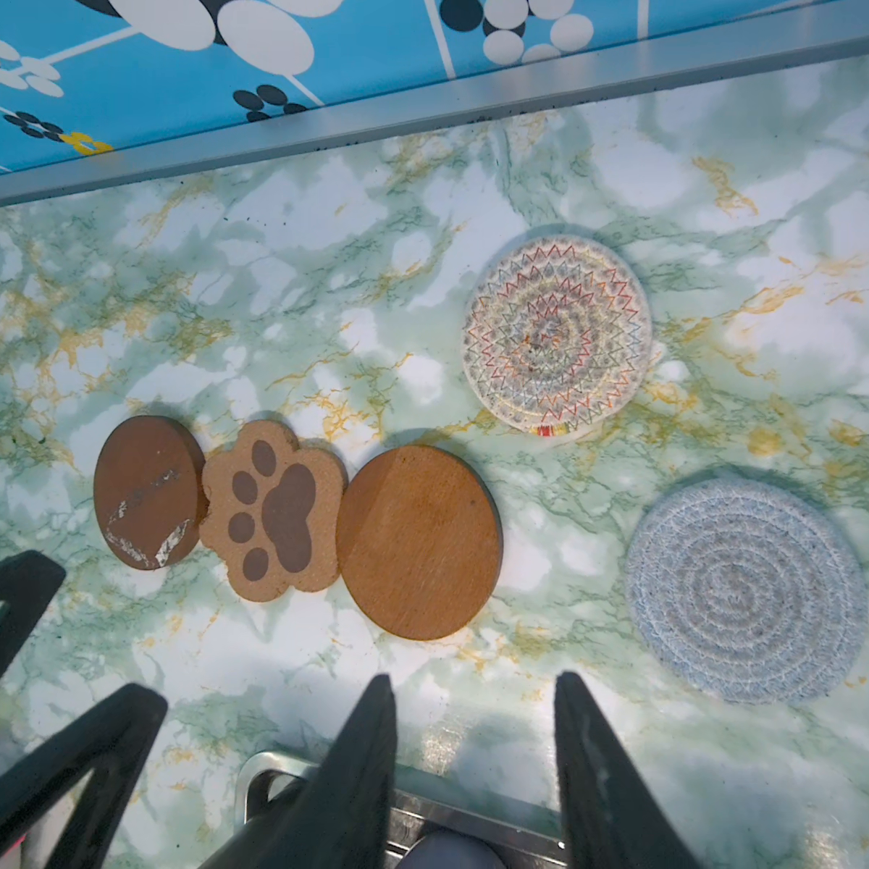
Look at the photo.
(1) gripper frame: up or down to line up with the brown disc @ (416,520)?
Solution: Down
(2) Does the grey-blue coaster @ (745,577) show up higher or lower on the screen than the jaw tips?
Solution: Higher
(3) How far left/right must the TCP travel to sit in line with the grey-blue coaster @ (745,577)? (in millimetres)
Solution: 138 millimetres to the right
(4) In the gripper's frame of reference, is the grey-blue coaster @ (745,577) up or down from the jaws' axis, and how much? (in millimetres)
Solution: 81 millimetres down
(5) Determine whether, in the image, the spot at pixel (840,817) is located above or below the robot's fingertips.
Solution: Below
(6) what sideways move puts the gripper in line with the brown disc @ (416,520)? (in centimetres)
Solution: 2.7 centimetres to the left
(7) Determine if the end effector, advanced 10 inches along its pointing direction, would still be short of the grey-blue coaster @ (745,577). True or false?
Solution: False
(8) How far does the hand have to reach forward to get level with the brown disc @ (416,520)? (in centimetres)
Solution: 17.4 centimetres
